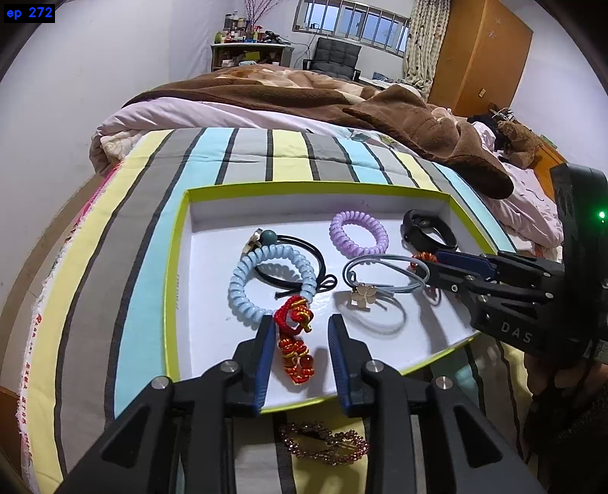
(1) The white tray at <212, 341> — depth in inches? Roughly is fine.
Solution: 5 inches
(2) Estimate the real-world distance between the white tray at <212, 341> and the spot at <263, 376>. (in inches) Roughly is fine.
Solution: 2 inches
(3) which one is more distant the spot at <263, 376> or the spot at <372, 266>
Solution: The spot at <372, 266>
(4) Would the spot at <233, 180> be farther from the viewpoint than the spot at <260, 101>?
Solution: Nope
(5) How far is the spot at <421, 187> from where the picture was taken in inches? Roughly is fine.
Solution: 11 inches
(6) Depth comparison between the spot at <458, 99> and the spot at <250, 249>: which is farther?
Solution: The spot at <458, 99>
